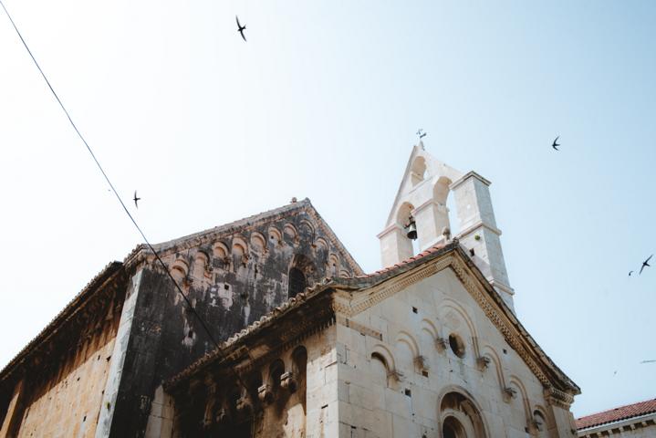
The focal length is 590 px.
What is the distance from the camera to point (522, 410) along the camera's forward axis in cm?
1178

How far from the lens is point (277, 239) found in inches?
641

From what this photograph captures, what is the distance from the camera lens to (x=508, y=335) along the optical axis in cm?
1249

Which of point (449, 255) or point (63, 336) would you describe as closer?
point (449, 255)

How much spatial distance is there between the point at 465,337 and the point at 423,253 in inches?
71.9

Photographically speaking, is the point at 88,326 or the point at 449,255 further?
the point at 88,326

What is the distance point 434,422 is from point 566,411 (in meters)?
4.77

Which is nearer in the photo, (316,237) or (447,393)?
(447,393)

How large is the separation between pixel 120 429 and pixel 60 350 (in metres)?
6.01

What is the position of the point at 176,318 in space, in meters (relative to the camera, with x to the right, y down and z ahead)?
(-3.42, 2.23, 13.28)

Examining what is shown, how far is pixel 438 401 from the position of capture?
391 inches

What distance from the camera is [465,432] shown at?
10.3m

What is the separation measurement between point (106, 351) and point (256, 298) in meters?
3.71

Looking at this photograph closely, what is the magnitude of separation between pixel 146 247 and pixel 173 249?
2.36 feet

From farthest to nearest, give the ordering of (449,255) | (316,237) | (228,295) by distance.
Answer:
1. (316,237)
2. (228,295)
3. (449,255)

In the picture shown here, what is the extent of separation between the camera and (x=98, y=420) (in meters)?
11.7

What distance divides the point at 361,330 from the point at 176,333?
540cm

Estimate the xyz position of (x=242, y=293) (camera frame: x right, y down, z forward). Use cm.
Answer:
(-214, 186, 1470)

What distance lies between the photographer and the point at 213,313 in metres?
13.9

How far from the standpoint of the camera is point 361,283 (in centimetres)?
959

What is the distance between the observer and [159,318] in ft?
42.5

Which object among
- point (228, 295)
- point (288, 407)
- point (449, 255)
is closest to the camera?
point (288, 407)

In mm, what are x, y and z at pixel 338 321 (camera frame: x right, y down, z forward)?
(171, 1605, 9203)
